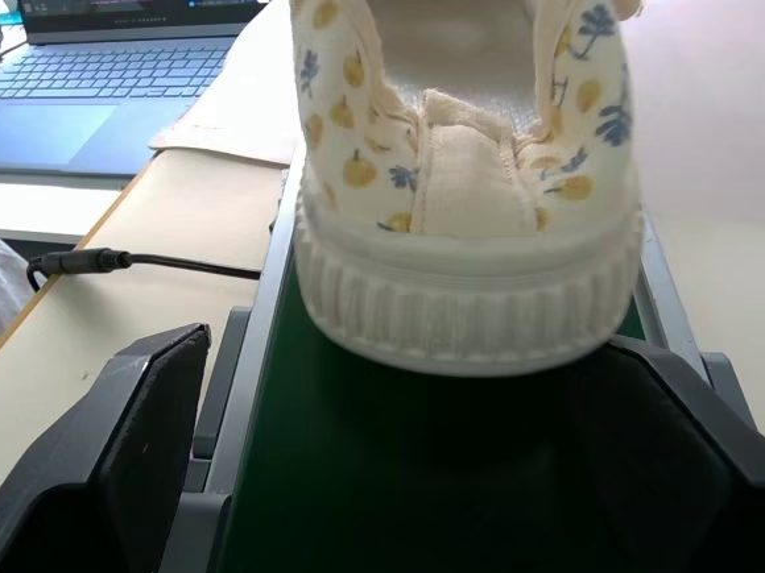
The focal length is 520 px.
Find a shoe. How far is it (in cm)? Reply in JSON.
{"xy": [467, 244], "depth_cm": 7.4}
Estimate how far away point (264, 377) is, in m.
0.104
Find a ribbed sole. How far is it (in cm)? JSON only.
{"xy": [493, 319], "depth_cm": 7.7}
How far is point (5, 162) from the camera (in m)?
0.443
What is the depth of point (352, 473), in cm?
8.9
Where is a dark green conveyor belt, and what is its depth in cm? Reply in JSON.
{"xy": [385, 477], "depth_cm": 8.9}
